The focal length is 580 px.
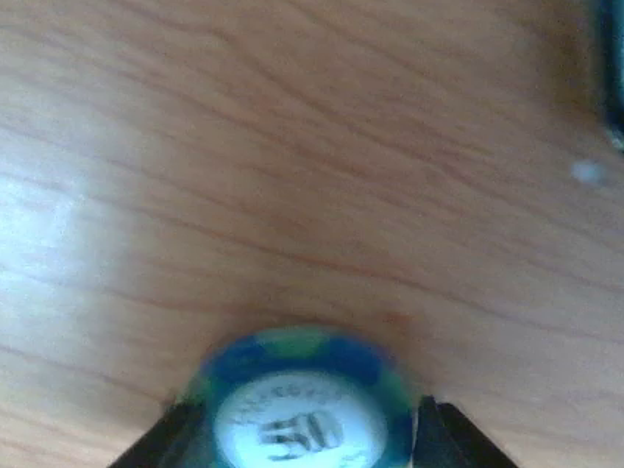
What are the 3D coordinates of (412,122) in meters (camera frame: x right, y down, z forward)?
(0.014, -0.016, 0.083)

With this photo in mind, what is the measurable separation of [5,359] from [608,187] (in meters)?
0.10

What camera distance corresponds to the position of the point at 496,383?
10.2 centimetres

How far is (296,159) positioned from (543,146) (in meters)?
0.04

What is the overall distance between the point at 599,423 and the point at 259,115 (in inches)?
3.33

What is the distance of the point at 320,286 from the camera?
9.1cm

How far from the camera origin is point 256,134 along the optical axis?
0.08m

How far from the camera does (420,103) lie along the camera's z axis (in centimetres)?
8.2

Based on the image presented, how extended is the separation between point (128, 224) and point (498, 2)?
0.199 ft

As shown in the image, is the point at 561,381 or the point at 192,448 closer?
the point at 192,448

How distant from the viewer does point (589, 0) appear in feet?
0.23

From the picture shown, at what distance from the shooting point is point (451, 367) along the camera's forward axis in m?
0.10

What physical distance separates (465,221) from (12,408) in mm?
80

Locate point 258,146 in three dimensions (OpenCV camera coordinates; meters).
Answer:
(-0.008, -0.012, 0.082)

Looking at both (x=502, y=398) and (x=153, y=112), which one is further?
(x=502, y=398)

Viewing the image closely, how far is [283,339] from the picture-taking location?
87 millimetres

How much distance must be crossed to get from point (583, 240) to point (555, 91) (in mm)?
25

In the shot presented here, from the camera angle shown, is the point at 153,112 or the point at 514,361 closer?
the point at 153,112

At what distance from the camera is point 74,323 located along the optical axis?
0.296ft

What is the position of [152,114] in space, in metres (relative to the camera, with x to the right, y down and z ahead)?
(-0.022, -0.017, 0.079)

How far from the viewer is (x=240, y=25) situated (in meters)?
0.08
